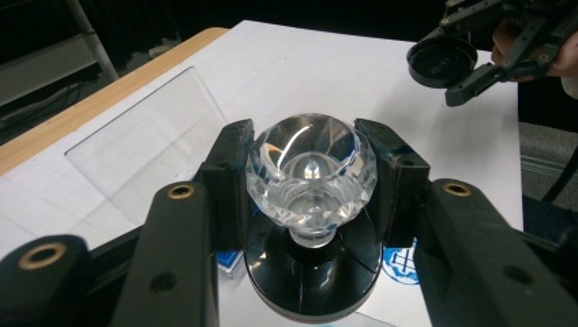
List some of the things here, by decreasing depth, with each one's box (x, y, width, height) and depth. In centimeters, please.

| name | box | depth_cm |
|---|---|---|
| clear acrylic sheet | [65, 68, 161, 157] | 27.2 |
| black round base | [245, 211, 137, 112] | 10.9 |

